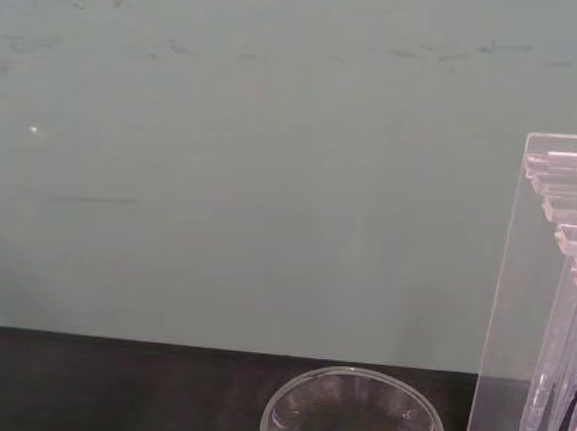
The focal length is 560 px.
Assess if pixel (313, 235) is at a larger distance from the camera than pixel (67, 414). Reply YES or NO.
YES.
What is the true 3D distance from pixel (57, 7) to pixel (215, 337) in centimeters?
43.8 centimeters.
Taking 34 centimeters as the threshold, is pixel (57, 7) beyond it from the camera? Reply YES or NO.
YES.
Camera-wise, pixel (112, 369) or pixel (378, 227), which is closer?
Pixel (112, 369).
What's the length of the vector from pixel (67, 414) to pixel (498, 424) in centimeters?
26.0 centimeters.
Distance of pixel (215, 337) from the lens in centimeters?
76.5 centimeters.
